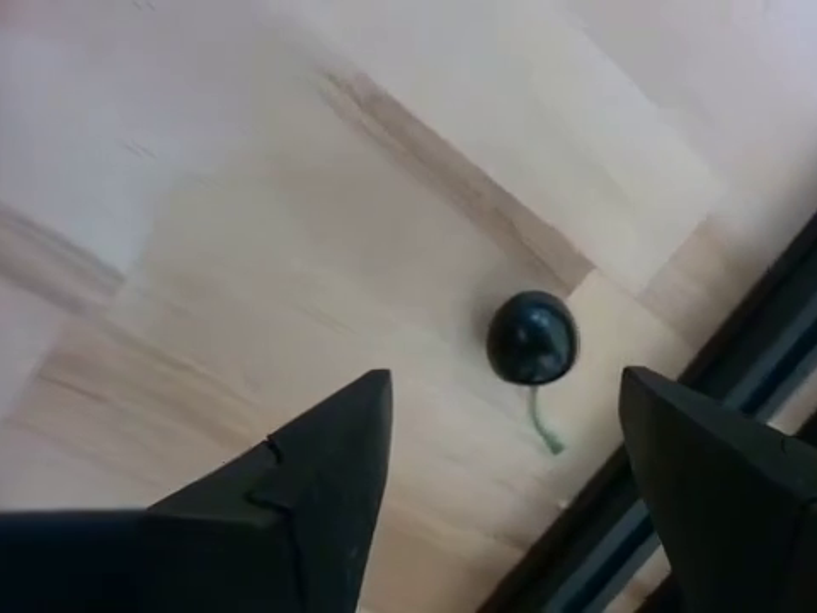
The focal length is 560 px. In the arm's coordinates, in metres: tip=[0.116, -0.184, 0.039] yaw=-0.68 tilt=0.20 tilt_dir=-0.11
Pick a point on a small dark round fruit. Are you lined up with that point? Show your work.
Small dark round fruit: at (531, 329)
Going straight down, the gripper lands at: (478, 332)
Error right in the picture ≈ 0.012 m
Error up in the picture ≈ 0.003 m
Picture right, in the arm's axes = (cos(yaw), sin(yaw)) = (cos(-0.68), sin(-0.68)) = (0.778, -0.629)
Picture up, in the arm's axes = (-sin(yaw), cos(yaw)) = (0.629, 0.778)
Move = error right × picture right + error up × picture up = 0.012 × (0.778, -0.629) + 0.003 × (0.629, 0.778) = (0.011, -0.005) m
Goal = tip + move = (0.116, -0.184) + (0.011, -0.005) = (0.127, -0.189) m
Length of the move = √(0.011² + (-0.005)²) = 0.012 m
Lined up (within 0.02 m)? 0.012 < 0.02, so yes
